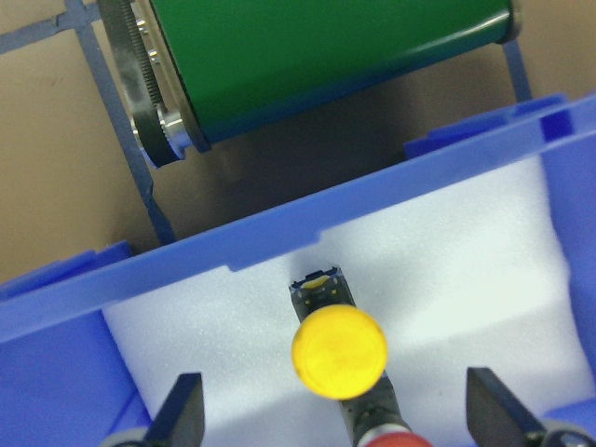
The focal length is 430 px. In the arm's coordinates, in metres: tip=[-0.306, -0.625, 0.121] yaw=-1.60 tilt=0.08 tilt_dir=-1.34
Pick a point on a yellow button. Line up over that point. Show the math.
Yellow button: pixel (339, 348)
Where the gripper would land: (329, 373)
Error right in the picture ~ 0.005 m
Error up in the picture ~ 0.009 m
Picture right, in the arm's axes = (cos(yaw), sin(yaw)) = (cos(-1.60), sin(-1.60)) = (-0.029, -1.000)
Picture up, in the arm's axes = (-sin(yaw), cos(yaw)) = (1.000, -0.029)
Move = error right * picture right + error up * picture up = 0.005 * (-0.029, -1.000) + 0.009 * (1.000, -0.029) = (0.009, -0.005) m
Goal = tip + move = (-0.306, -0.625) + (0.009, -0.005) = (-0.297, -0.630) m
Length of the move = sqrt(0.009**2 + (-0.005)**2) = 0.010 m
Already lined up (within 0.02 m)? 0.010 < 0.02, so yes
